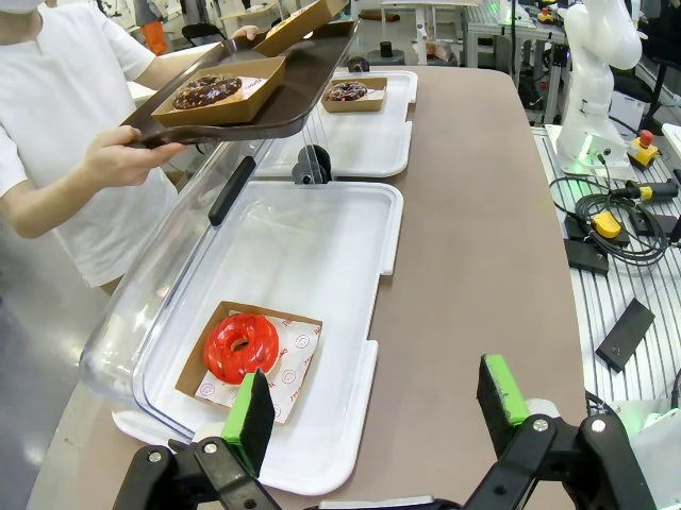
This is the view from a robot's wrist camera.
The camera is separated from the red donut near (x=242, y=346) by 43.4 cm.
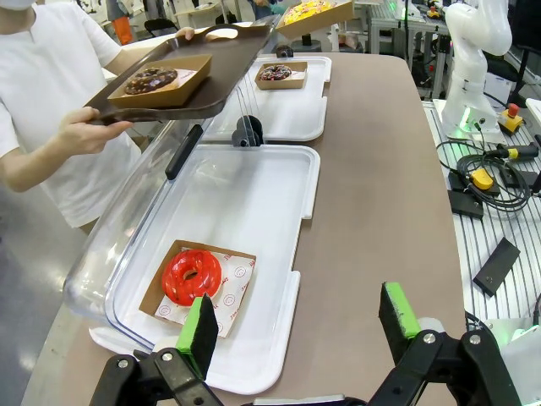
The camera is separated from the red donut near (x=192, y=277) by 43.2 cm.
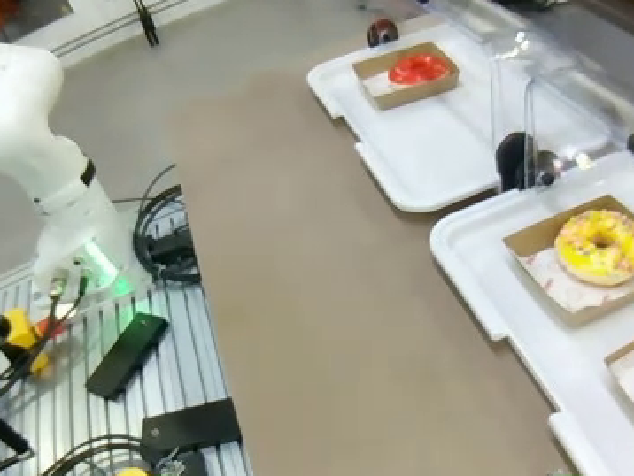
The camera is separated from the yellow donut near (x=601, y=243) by 62.1 cm.
